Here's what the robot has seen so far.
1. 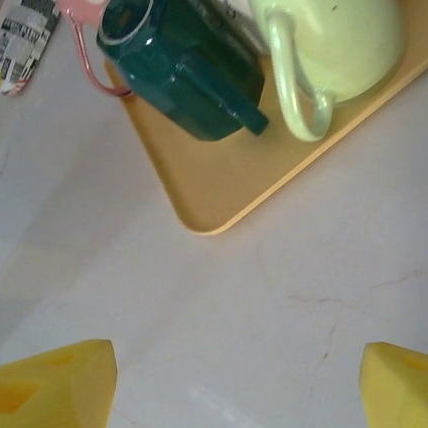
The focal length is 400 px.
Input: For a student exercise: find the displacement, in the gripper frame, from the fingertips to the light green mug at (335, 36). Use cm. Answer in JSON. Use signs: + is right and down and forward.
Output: {"right_cm": 5.4, "down_cm": -6.4, "forward_cm": 17.0}
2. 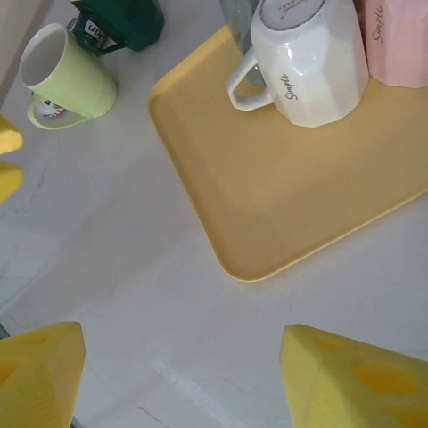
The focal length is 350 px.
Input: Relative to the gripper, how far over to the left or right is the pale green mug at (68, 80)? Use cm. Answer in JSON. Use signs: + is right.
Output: {"right_cm": -13.1}
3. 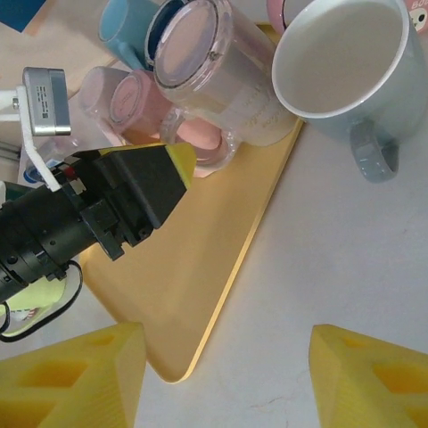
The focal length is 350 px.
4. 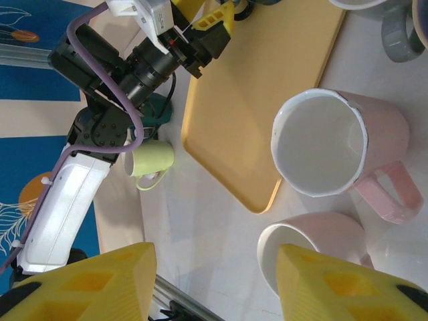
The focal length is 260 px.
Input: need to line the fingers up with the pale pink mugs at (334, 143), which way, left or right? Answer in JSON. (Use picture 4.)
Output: {"value": "right"}
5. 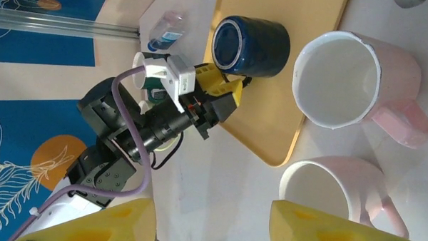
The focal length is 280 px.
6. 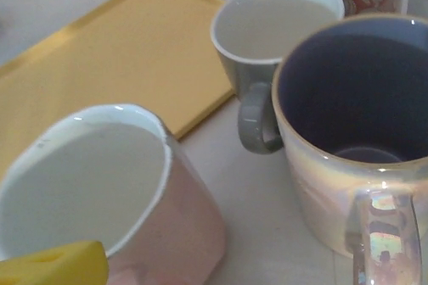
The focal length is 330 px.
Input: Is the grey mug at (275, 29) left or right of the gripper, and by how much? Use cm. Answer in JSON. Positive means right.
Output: {"right_cm": 0.5}
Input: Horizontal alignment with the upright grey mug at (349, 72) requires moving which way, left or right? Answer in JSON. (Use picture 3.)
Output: {"value": "right"}
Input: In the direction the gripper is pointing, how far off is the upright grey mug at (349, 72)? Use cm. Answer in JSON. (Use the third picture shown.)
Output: {"value_cm": 15.1}
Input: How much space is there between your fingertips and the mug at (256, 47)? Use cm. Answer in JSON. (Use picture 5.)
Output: {"value_cm": 31.6}
